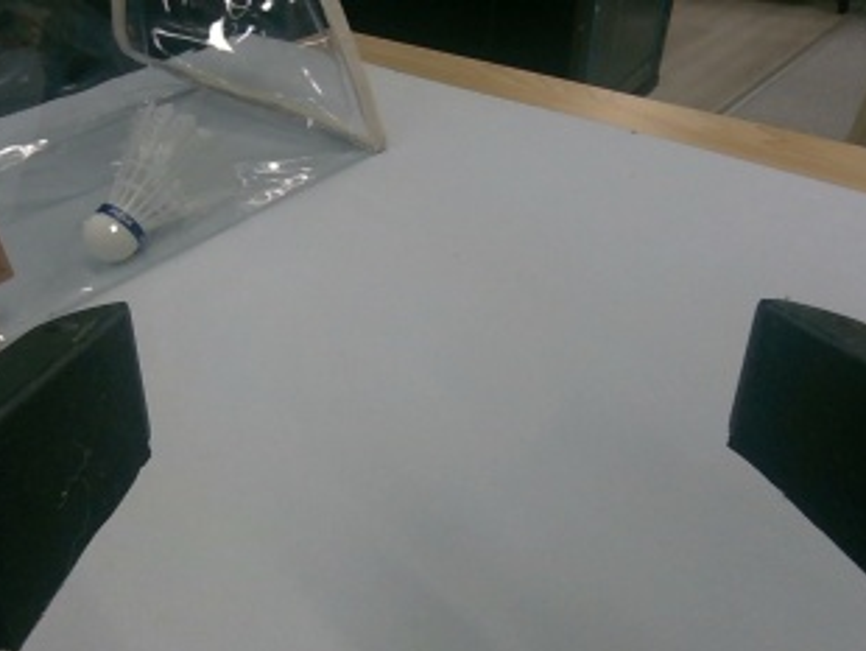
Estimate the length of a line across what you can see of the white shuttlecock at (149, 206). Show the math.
True size ~ 7.9 cm
Edge pixels: (125, 258), (193, 118)
Size in the image = sqrt((193 - 125)**2 + (258 - 118)**2) = 156 px
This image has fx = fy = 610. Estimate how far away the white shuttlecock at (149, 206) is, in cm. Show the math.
Depth = focal length * true size / size in the image = 610 * 7.9 / 156 = 30.9 cm
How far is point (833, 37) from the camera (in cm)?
234.9
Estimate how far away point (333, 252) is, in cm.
30.5
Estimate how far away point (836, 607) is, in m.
0.164
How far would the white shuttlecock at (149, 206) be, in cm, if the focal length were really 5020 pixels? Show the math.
Depth = focal length * true size / size in the image = 5020 * 7.9 / 156 = 254.2 cm
